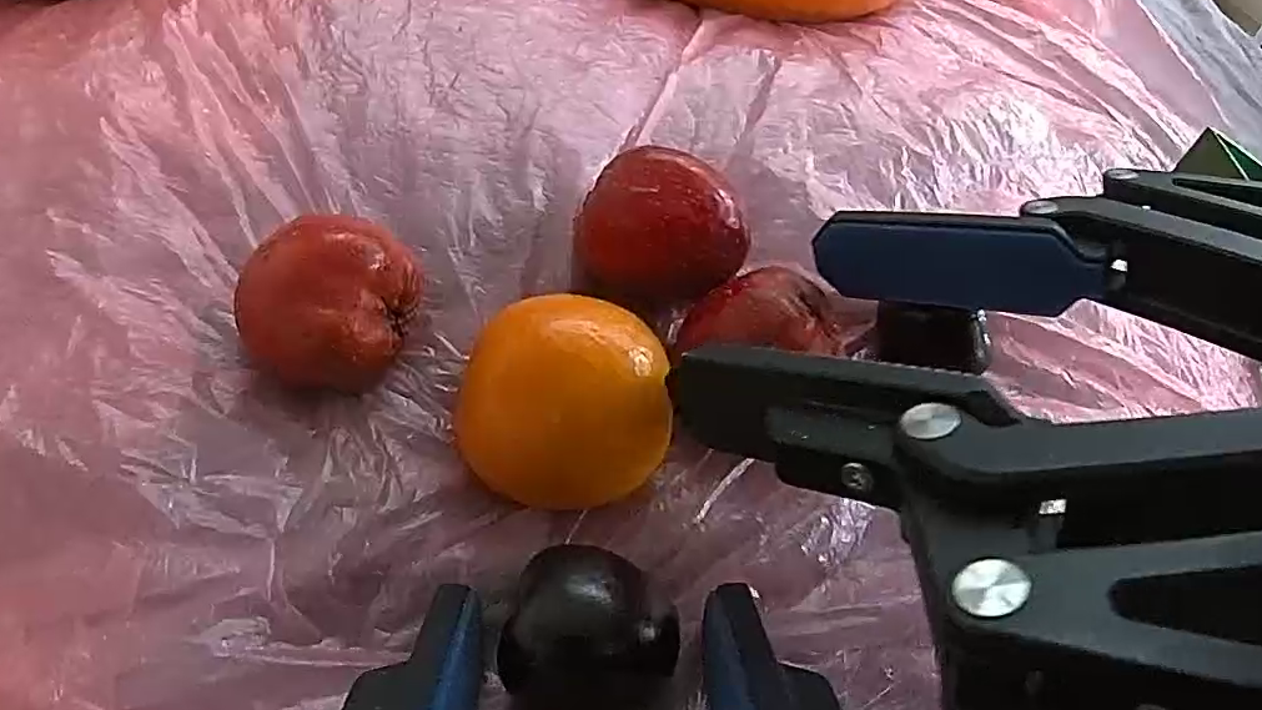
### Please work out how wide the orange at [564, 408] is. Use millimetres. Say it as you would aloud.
Thirty-five millimetres.

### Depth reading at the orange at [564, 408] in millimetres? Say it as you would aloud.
One hundred twenty-two millimetres.

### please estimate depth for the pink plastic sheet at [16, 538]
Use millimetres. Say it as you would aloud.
Ninety-nine millimetres.

